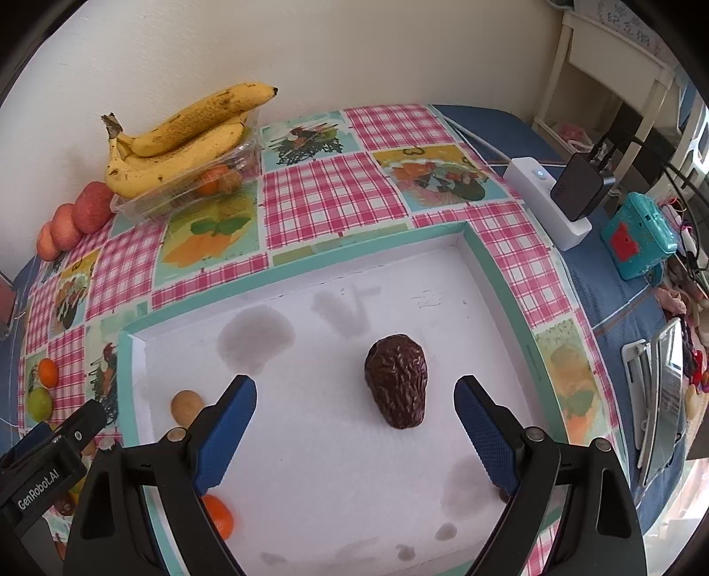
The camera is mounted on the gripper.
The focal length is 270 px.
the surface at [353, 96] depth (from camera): 31.1 cm
